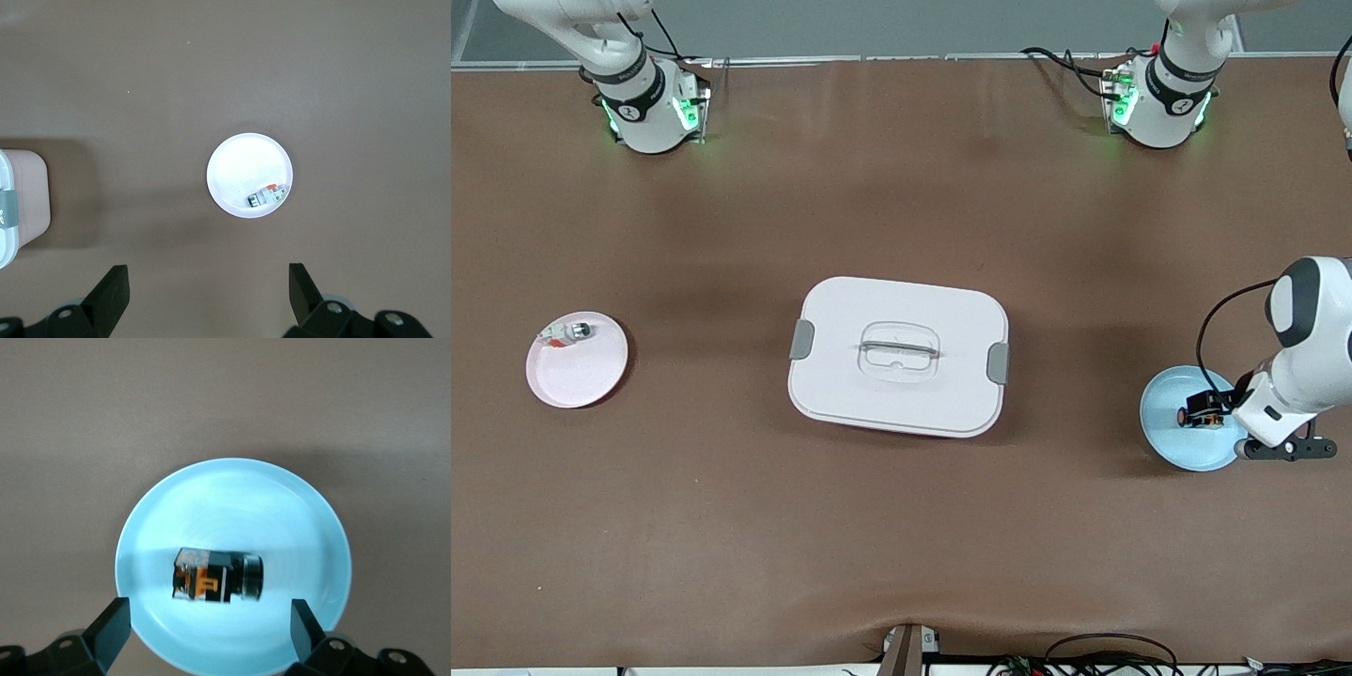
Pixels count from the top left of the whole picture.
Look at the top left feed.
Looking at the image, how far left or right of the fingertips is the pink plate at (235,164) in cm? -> right by 3.4 cm
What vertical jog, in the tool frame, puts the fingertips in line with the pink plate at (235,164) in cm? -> up by 2.0 cm
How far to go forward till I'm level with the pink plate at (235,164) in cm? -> 43.8 cm
